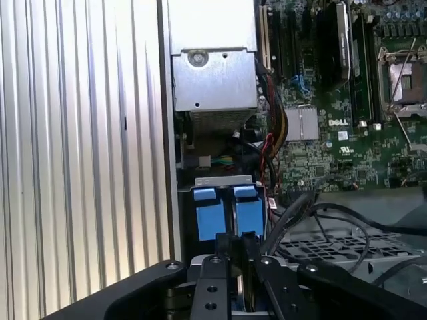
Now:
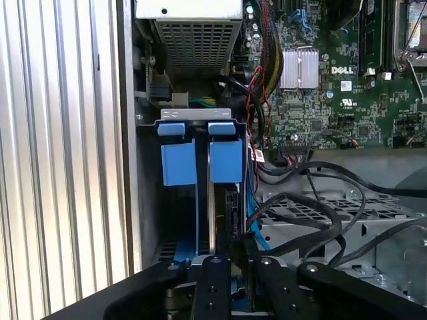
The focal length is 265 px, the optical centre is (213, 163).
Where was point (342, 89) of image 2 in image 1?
[339, 139]
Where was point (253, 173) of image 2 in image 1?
[268, 220]
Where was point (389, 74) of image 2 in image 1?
[379, 125]
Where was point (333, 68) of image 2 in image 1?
[330, 121]
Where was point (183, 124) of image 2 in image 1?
[213, 189]
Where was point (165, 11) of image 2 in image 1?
[198, 104]
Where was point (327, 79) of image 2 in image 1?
[325, 130]
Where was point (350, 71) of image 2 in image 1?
[345, 123]
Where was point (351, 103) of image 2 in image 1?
[349, 150]
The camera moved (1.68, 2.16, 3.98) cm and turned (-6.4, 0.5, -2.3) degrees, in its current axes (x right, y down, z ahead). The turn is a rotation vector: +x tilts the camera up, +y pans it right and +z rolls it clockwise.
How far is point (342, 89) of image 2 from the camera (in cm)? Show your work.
In image 1: (339, 139)
Lens distortion: small
Corrected for the turn = (339, 139) rotated by (6.4, -0.5, 2.3) degrees = (340, 114)
Disparity in y = 114 − 89 = 25 px
Pixels from centre = 114 − 163 = -49 px
Depth = (focal length × move down − pixels from centre × move ahead) / disparity = (265 × 2.16 − (-49) × 3.98) / 25 = (572.4 − (-195.02)) / 25 = 767.42 / 25 = 30.7 cm
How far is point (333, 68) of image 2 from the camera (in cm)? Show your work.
In image 1: (330, 121)
Lens distortion: small
Corrected for the turn = (330, 121) rotated by (6.4, -0.5, 2.3) degrees = (332, 95)
Disparity in y = 95 − 68 = 27 px
Pixels from centre = 95 − 163 = -68 px
Depth = (focal length × move down − pixels from centre × move ahead) / disparity = (265 × 2.16 − (-68) × 3.98) / 27 = (572.4 − (-270.64)) / 27 = 843.04 / 27 = 31.2 cm
